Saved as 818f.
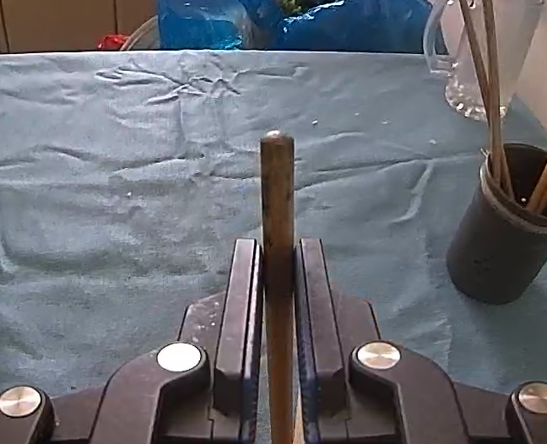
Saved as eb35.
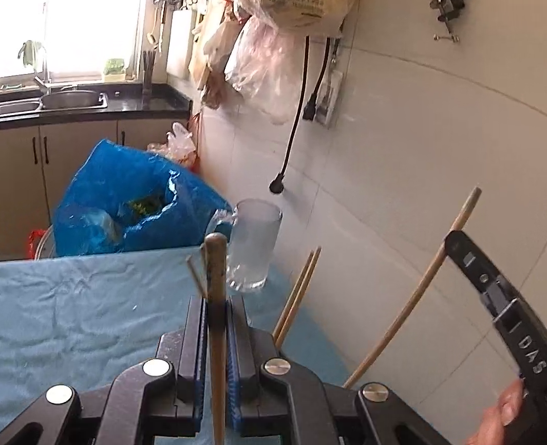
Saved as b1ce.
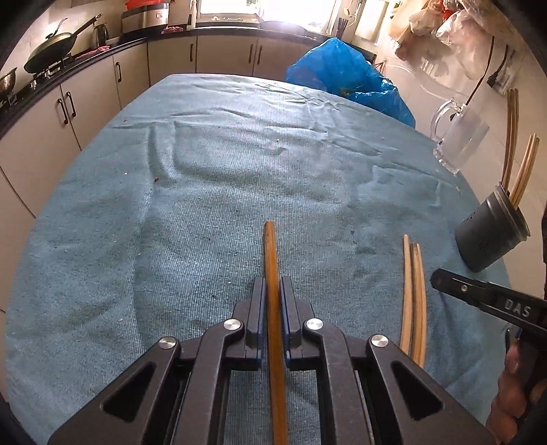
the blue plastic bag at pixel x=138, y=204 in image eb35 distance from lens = 82.1 centimetres.
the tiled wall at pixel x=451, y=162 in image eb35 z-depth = 40.7 centimetres.
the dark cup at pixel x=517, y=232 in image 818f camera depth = 32.1 centimetres.
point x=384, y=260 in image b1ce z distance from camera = 15.8 centimetres.
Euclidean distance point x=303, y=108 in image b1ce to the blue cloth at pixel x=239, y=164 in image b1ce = 18.3 centimetres.
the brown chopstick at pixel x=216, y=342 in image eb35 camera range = 11.2 centimetres.
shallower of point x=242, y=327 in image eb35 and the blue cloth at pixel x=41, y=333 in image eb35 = Point x=242, y=327 in image eb35.
